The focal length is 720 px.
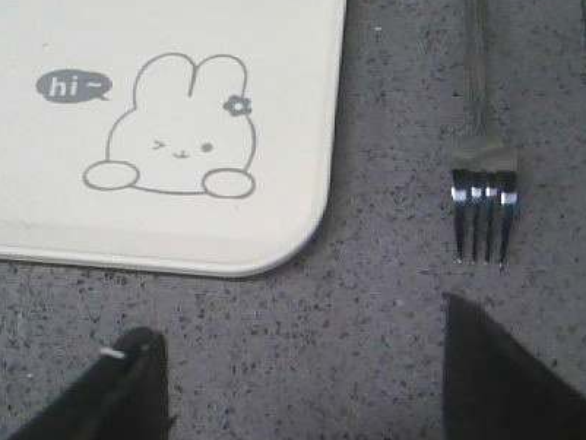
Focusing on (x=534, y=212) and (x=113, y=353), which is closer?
(x=113, y=353)

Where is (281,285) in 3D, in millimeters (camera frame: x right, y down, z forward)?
(-4, 24, 261)

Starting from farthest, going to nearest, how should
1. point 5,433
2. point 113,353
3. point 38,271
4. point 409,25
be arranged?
1. point 409,25
2. point 38,271
3. point 5,433
4. point 113,353

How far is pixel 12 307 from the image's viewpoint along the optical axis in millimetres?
262

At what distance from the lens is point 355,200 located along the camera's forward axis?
27.5 cm

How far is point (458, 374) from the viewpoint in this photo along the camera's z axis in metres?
0.109

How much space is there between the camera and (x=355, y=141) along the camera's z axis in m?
0.288

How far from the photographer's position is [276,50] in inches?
12.19

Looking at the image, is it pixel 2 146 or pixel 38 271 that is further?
pixel 2 146

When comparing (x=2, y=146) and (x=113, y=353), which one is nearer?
(x=113, y=353)

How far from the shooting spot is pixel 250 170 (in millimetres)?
281

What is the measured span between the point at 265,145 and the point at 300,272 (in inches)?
2.21

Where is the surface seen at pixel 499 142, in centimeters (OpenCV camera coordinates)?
(8.2, -3.1, 28.4)

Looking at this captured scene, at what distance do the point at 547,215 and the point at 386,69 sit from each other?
90mm

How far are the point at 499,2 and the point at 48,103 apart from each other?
20.2cm

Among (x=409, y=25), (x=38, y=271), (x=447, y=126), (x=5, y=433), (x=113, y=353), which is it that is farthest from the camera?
(x=409, y=25)

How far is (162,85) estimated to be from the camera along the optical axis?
11.94 inches

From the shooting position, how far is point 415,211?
0.272 m

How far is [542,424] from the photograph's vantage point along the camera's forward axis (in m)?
0.082

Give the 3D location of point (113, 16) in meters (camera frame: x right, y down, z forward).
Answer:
(-0.081, -0.092, 0.322)

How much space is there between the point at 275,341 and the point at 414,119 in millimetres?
108

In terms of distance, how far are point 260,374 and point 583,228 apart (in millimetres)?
129

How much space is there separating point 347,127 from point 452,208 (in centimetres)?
5.4
